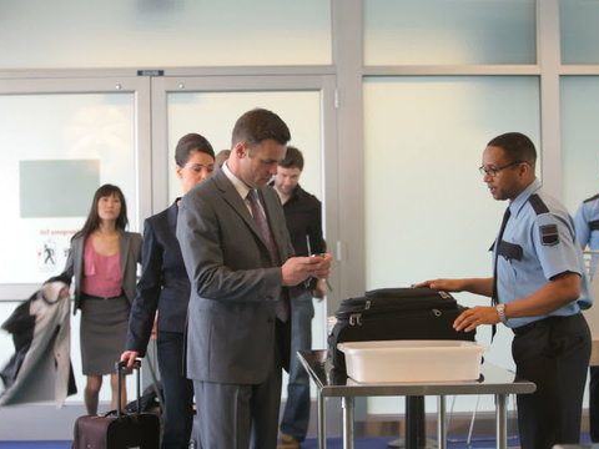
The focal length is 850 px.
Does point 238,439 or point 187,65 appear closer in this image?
point 238,439

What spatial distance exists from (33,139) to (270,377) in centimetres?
332

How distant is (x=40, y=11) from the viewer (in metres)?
5.35

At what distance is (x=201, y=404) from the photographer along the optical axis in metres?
2.54

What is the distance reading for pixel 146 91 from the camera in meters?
5.30

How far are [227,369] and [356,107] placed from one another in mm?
3077

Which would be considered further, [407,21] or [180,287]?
[407,21]

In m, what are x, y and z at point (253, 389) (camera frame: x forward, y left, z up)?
(2.59, 0.14, -0.50)

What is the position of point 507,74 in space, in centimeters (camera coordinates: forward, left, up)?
(531, -131, 94)

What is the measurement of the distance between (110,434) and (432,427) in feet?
8.58

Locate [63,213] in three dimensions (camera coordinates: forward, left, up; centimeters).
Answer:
(533, 148, 7)

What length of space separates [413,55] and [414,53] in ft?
0.06

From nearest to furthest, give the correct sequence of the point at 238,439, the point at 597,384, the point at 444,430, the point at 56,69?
1. the point at 238,439
2. the point at 444,430
3. the point at 597,384
4. the point at 56,69

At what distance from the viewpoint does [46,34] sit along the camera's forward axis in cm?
535

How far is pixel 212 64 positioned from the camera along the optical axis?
5340 millimetres

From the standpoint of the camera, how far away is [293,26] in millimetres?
5338

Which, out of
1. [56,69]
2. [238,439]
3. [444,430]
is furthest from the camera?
[56,69]

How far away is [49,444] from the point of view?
5.21 metres

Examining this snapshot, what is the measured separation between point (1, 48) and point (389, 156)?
2.52 meters

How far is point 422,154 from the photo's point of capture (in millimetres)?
5377

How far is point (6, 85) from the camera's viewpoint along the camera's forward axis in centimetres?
529

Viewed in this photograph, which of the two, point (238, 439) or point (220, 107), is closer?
point (238, 439)

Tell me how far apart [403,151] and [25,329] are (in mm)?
2495
